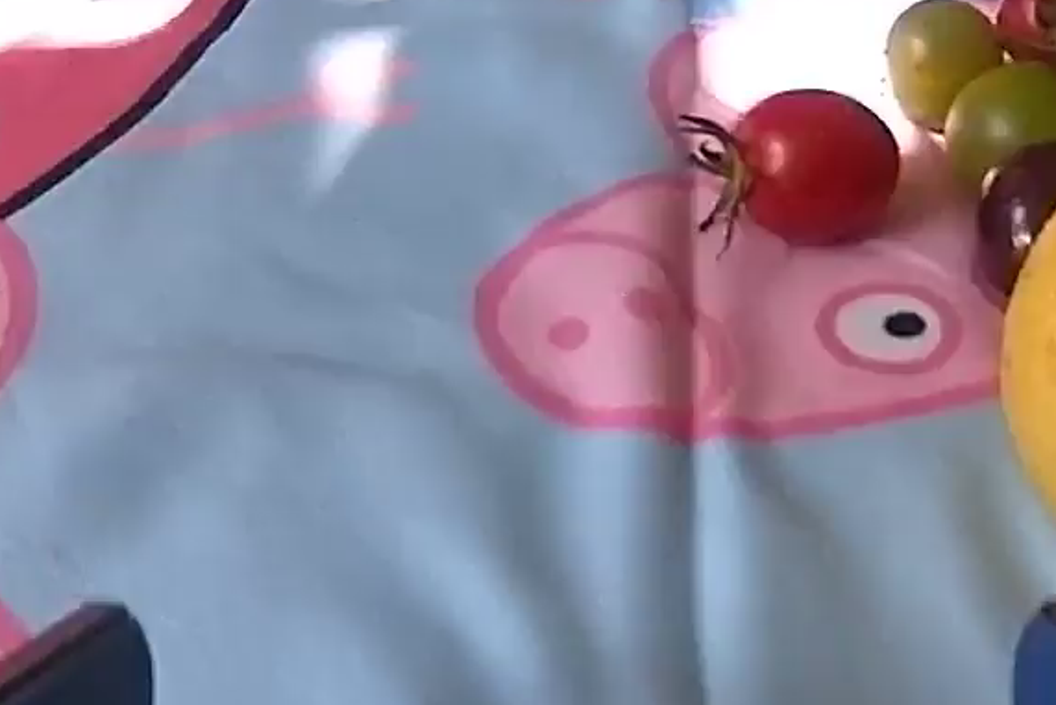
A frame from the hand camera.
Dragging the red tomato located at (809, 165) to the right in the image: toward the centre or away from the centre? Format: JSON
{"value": "away from the centre"}
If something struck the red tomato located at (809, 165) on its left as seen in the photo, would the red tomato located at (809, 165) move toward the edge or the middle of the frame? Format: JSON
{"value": "the edge"}
